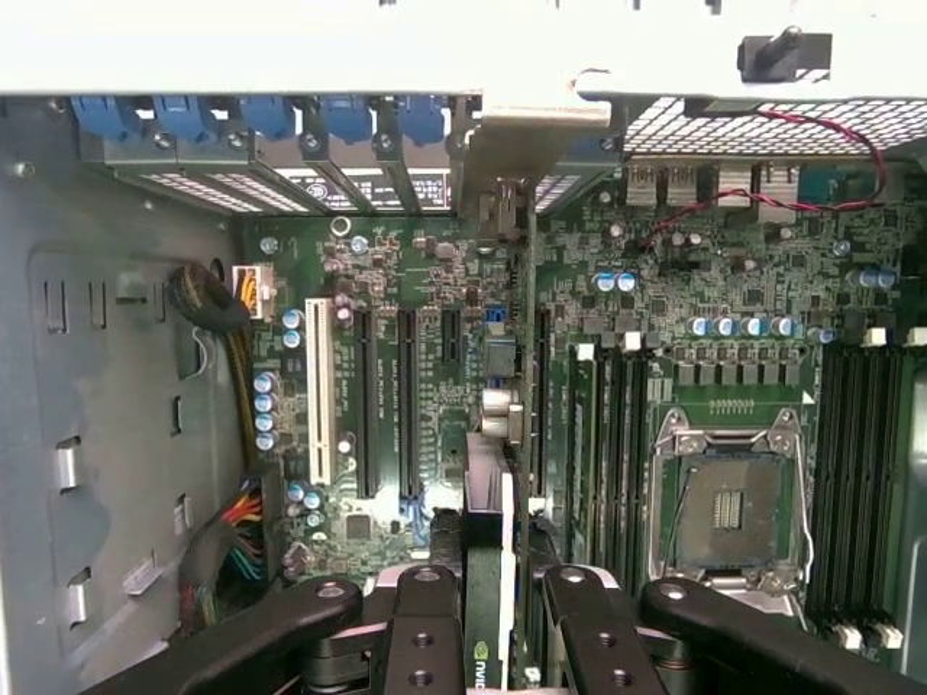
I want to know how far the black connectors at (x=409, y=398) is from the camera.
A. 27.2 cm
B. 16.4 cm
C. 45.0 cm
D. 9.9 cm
A
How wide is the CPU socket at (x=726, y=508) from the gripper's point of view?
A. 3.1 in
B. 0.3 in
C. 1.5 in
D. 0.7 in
A
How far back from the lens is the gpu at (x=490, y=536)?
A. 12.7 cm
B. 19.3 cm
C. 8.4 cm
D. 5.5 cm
A
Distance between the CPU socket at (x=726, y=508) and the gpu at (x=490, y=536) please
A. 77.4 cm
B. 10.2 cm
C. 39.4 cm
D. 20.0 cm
D
